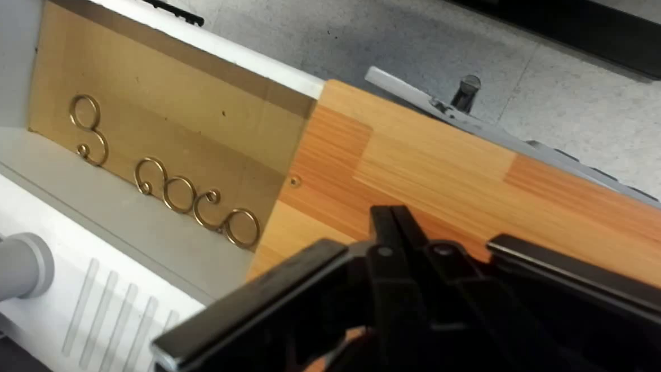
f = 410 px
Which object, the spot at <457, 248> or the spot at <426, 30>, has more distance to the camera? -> spot at <426, 30>
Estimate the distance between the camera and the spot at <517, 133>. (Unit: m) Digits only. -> 0.748
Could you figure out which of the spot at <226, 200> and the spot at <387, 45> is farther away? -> spot at <387, 45>
